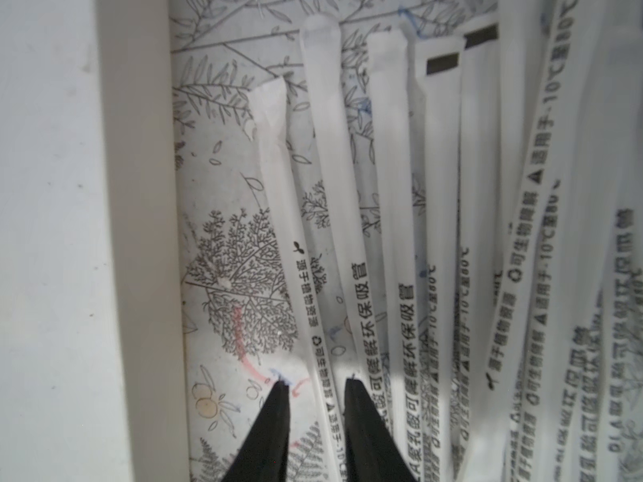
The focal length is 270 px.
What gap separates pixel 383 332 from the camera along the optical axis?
0.377 feet

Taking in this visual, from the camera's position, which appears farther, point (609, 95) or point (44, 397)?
point (44, 397)

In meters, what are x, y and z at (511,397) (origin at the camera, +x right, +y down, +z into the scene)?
(0.068, 0.052, 0.099)

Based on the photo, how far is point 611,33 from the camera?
0.078 meters

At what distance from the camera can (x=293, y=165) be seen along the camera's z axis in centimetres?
10.5

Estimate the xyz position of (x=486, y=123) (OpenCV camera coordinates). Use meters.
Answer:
(0.055, -0.037, 0.093)

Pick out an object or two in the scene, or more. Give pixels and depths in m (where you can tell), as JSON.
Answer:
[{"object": "tray wall", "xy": [135, 209]}, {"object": "straw", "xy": [302, 292], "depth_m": 0.111}]

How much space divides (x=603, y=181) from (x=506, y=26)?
53 millimetres

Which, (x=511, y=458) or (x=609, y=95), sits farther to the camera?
(x=511, y=458)

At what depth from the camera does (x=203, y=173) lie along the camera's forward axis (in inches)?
4.25

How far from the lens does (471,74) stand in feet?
0.304

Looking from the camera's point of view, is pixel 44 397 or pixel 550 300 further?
pixel 44 397

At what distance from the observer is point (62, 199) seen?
4.11 inches

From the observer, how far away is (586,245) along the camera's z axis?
88mm

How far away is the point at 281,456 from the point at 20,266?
5.11 inches

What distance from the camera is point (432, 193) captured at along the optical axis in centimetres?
10.0

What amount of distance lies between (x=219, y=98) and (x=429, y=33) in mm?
78

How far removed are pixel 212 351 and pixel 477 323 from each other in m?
0.111
